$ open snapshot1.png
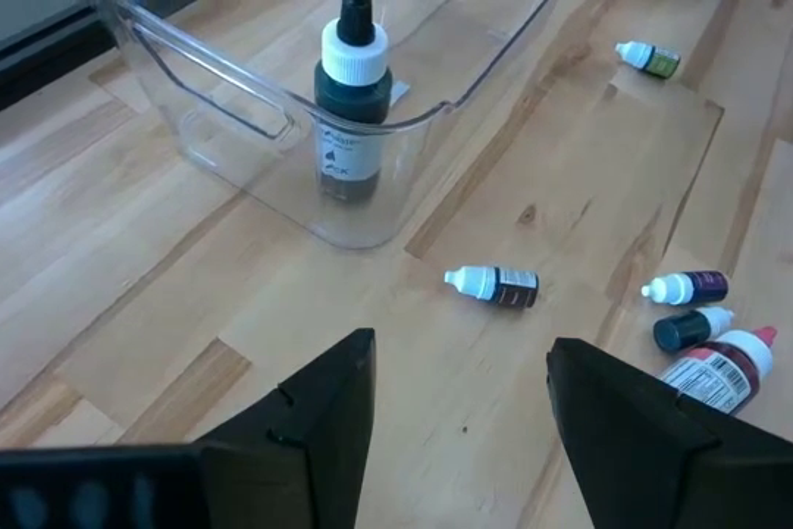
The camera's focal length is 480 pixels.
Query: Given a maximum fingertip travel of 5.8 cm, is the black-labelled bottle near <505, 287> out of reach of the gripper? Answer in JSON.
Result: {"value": true}
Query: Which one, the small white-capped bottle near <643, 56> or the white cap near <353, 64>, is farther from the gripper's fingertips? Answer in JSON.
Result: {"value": "small white-capped bottle"}
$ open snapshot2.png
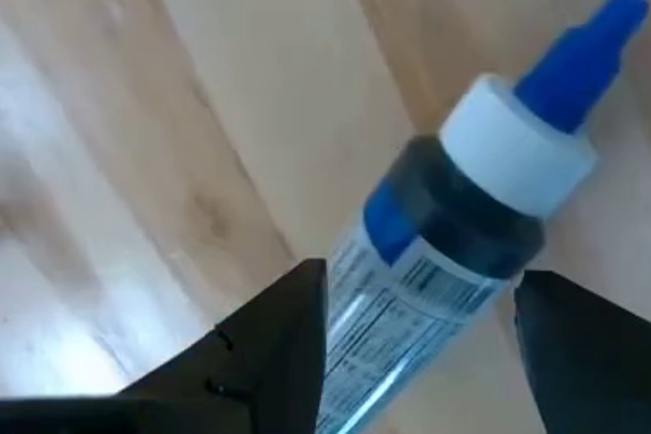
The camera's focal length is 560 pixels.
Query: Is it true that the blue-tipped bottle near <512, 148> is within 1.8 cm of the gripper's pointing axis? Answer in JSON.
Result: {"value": false}
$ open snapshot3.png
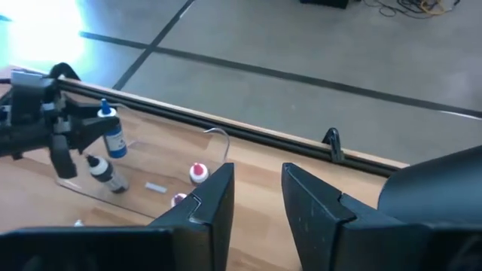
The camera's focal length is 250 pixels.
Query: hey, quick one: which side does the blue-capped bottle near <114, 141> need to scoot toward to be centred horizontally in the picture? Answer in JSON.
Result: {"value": "right"}
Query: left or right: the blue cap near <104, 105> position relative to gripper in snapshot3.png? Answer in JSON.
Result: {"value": "left"}
